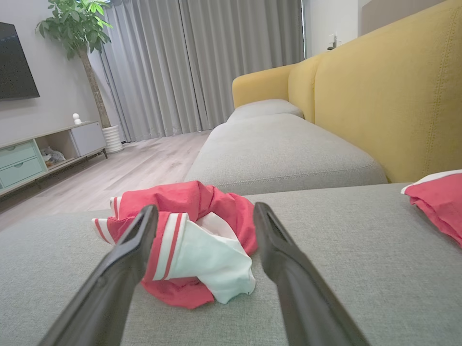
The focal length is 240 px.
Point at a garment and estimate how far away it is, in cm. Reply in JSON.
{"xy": [198, 269], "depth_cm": 21.5}
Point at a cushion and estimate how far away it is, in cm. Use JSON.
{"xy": [267, 154], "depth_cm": 73.3}
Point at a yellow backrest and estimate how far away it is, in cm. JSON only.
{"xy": [408, 92], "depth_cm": 52.0}
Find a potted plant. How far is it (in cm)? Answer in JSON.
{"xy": [74, 25], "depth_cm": 268.1}
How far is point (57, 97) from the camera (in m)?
2.837
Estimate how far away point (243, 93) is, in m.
2.725
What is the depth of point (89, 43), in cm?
284.6
